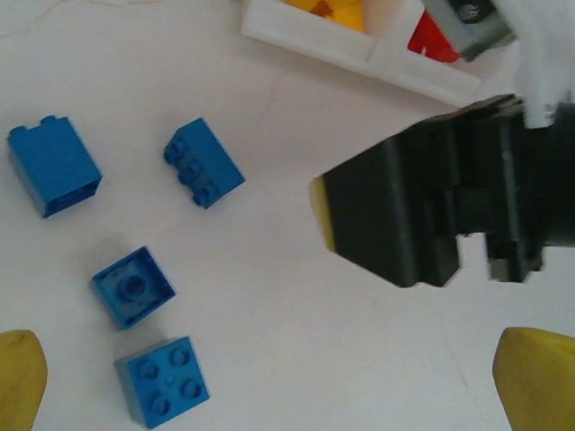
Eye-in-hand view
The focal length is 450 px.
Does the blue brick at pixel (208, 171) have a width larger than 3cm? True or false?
true
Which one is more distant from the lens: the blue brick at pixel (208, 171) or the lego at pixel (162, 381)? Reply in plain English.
The blue brick, I'd say.
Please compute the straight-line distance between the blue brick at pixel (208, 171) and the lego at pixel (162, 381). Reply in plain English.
Around 11.5cm.
